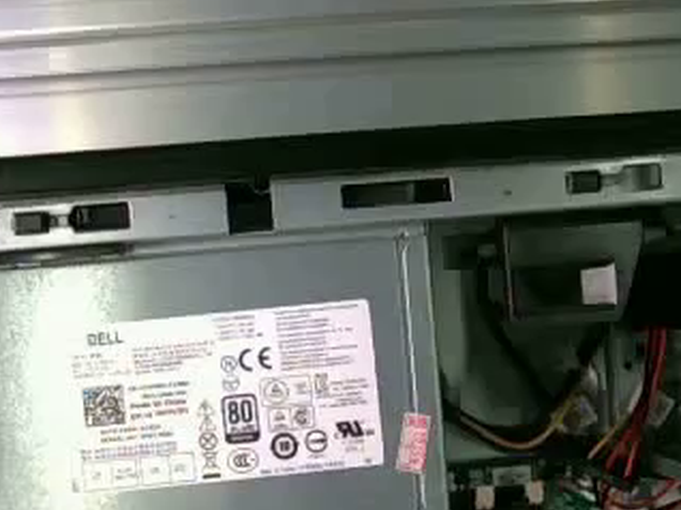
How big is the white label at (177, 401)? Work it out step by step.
True size: about 7.8 cm
Endpoints: (70, 412), (375, 382)
Size in pixels = sqrt((375 - 70)^2 + (412 - 382)^2) = 306 px
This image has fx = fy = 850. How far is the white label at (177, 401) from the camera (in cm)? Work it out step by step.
Distance from the camera = focal length * true size / size in pixels = 850 * 7.8 / 306 = 21.7 cm
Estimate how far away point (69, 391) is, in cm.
21.4
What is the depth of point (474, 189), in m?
0.209
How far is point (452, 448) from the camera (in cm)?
36.2
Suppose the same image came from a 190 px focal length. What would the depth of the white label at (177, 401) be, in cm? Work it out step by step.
Distance from the camera = focal length * true size / size in pixels = 190 * 7.8 / 306 = 4.8 cm
